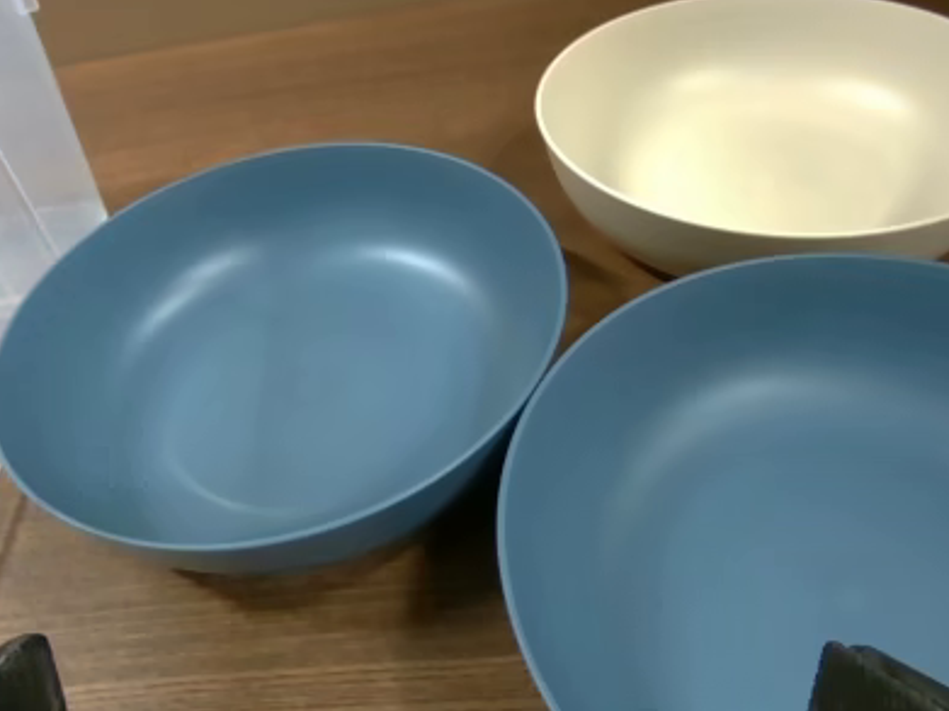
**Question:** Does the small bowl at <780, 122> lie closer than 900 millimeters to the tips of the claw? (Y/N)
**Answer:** Y

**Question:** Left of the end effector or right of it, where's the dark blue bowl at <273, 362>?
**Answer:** Left, judging by the image.

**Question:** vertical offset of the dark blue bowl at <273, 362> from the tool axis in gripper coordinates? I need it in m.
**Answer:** Shift 0.053 meters down.

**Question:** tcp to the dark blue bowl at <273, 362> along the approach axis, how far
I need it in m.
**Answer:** Approx. 0.225 meters.

